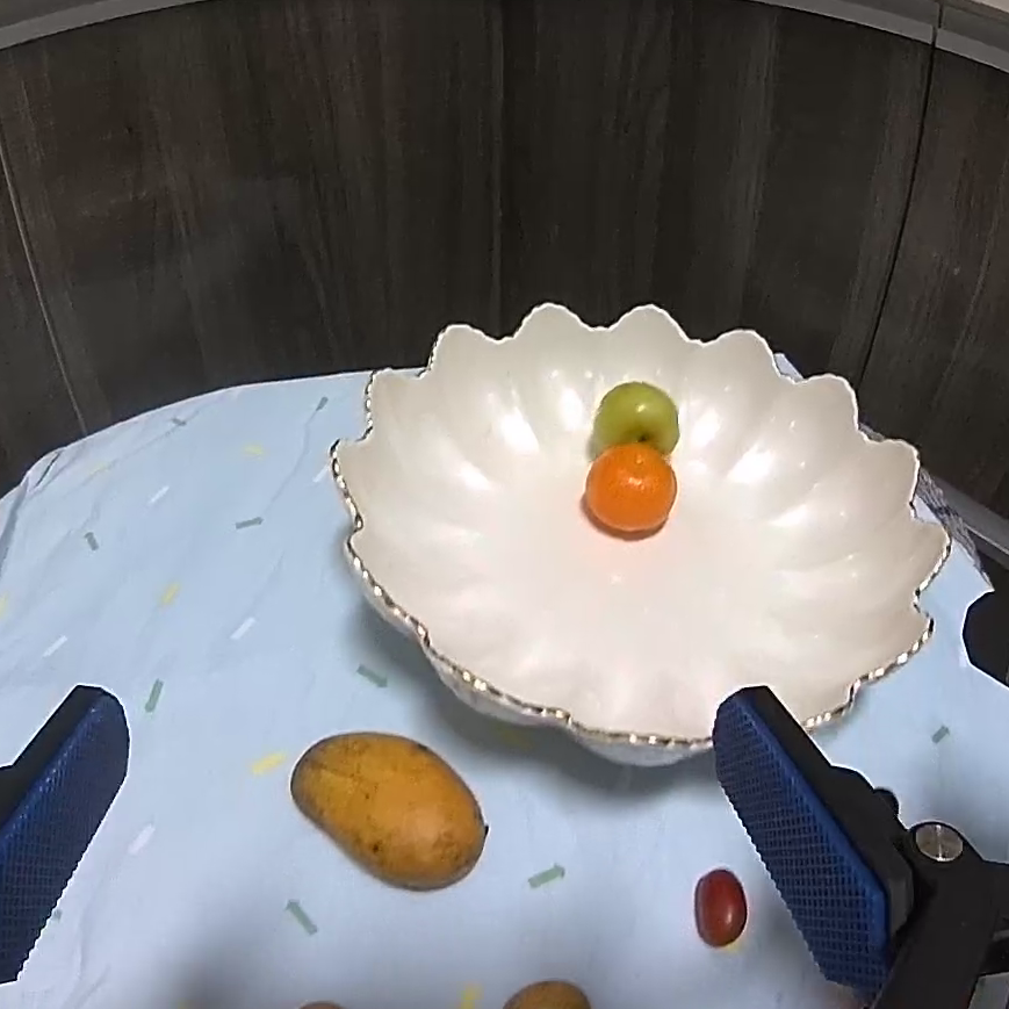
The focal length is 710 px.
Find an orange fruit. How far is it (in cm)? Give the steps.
Position in the image: (632, 488)
Edges: (585, 489), (676, 489)
Span in pixels = 676 − 585 = 91 px
Real span ≈ 4.6 cm
Distance from the camera = focal length × real span ÷ span in pixels = 710 × 4.6 ÷ 91 = 35.9 cm
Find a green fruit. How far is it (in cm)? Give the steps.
Position in the image: (638, 415)
Edges: (595, 416), (678, 419)
Span in pixels = √((678 − 595)² + (419 − 416)²) = 83 px
Real span ≈ 4.5 cm
Distance from the camera = focal length × real span ÷ span in pixels = 710 × 4.5 ÷ 83 = 38.5 cm
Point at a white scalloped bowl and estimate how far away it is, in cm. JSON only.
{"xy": [786, 571], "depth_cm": 32.2}
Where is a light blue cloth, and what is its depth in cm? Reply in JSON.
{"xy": [167, 561], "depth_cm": 35.2}
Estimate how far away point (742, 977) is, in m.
0.187
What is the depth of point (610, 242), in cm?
59.3
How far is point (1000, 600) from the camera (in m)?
0.127
